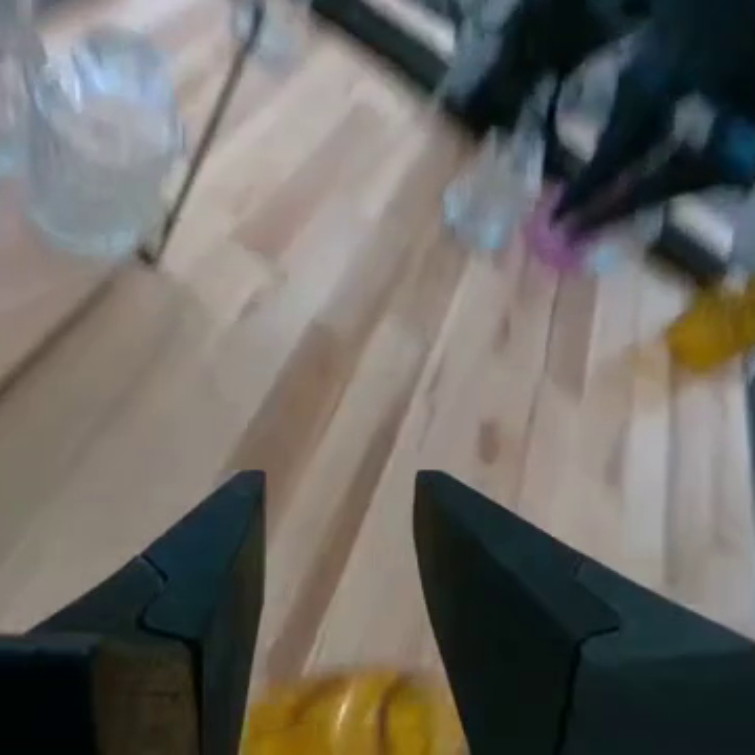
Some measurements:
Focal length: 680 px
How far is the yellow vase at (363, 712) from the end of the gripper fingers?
161 mm

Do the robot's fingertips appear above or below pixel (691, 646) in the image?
above

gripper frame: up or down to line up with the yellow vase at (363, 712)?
down

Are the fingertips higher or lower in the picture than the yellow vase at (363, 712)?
higher

